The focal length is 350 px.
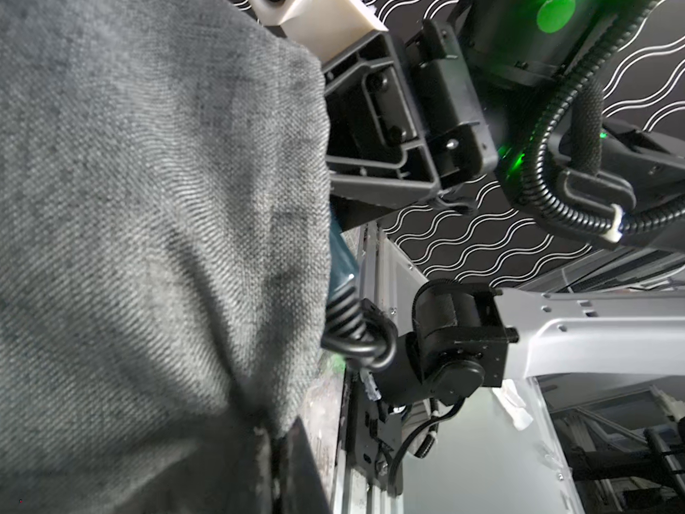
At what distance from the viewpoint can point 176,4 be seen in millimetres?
93

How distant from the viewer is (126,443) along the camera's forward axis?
0.284ft

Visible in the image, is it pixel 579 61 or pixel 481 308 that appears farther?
pixel 481 308

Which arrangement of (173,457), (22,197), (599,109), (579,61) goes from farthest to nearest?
1. (599,109)
2. (579,61)
3. (173,457)
4. (22,197)

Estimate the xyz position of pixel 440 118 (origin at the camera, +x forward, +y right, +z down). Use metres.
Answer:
(0.153, 0.039, -0.055)

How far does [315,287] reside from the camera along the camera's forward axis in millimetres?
97

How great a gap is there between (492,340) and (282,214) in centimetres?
27.2

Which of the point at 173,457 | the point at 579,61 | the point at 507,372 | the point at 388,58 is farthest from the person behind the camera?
the point at 507,372

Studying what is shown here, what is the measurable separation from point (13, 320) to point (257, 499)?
64 millimetres

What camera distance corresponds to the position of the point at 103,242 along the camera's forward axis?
0.069m

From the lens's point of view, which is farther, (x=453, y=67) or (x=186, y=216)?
(x=453, y=67)

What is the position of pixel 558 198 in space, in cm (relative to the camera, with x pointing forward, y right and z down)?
(19.0, 10.2, -2.7)

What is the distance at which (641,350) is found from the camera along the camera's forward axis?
32.8cm

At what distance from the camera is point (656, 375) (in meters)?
0.336

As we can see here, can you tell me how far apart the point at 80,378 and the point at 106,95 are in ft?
0.209

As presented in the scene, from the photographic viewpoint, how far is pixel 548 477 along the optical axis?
67.2cm

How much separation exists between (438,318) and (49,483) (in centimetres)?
30.1

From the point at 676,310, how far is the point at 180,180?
39.1 cm

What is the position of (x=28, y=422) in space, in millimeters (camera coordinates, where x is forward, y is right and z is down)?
(73, -75, 37)

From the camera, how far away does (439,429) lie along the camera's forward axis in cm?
47.9

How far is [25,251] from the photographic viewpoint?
63 mm

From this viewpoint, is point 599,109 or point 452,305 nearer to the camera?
point 599,109

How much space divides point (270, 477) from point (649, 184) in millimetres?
253
